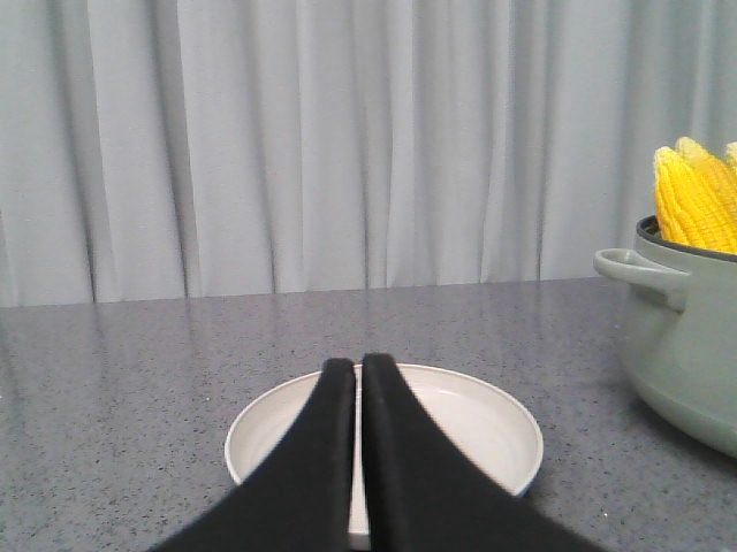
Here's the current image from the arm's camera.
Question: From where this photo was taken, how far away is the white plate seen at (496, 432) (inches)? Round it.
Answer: 15 in.

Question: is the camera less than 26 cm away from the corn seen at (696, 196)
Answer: no

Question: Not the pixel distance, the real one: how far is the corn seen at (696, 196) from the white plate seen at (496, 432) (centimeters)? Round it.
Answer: 22 cm

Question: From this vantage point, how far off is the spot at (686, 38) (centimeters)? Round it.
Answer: The depth is 74 cm.

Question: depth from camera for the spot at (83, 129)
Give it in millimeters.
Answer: 745 mm, roughly.

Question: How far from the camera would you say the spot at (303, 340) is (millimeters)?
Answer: 598 mm from the camera.

